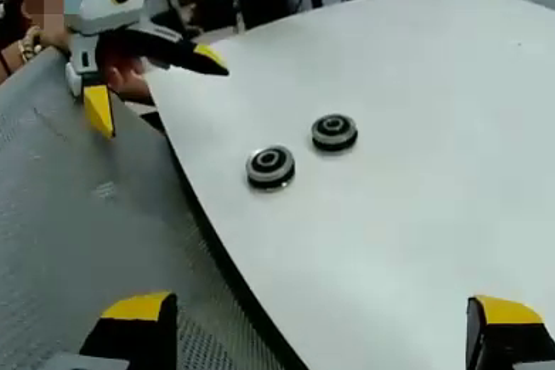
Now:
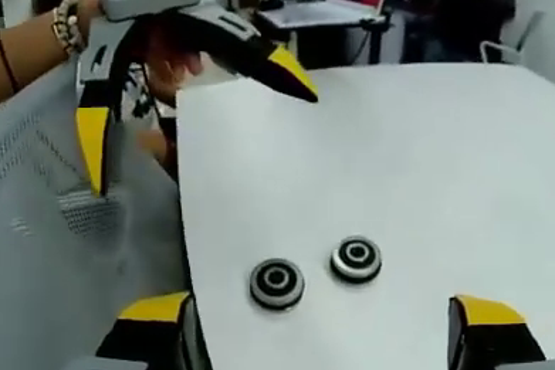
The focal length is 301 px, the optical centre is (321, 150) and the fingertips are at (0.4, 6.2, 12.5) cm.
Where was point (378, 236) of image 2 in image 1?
[349, 115]
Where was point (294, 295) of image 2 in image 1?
[286, 169]
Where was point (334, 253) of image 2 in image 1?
[313, 130]
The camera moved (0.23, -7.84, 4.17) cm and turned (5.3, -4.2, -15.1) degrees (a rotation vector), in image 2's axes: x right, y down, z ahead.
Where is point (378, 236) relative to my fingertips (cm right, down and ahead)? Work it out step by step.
Same point in image 1: (349, 115)
Lens distortion: small
Corrected for the turn = (349, 115) rotated by (-5.3, 4.2, 15.1) degrees = (376, 154)
Disparity in y = 154 − 236 = -82 px
Pixels from centre = 154 − 150 = 4 px
Depth = (focal length × move down − pixels from centre × move ahead) / disparity = (301 × (-7.84) − 4 × 4.17) / (-82) = (-2359.84 − 16.68) / (-82) = -2376.52 / (-82) = 29.0 cm
Right of the camera ≈ 5.7 cm
Down from the camera ≈ 8.6 cm
Offset = (right, down, depth) − fingertips = (5.7, 8.6, 29.0) − (0.4, 6.2, 12.5) = (5.3, 2.4, 16.5) cm
Would closing now pinch that exact spot? no
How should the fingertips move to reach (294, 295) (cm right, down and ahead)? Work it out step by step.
Same point in image 1: (286, 169)
Lens distortion: too large to triangulate
Depth by eye ≈ 20.7 cm
Right of the camera ≈ -2.1 cm
Down from the camera ≈ 11.0 cm
Offset = (right, down, depth) − fingertips = (-2.1, 11.0, 20.7) − (0.4, 6.2, 12.5) = (-2.5, 4.8, 8.2) cm
Would closing now pinch that exact spot? no
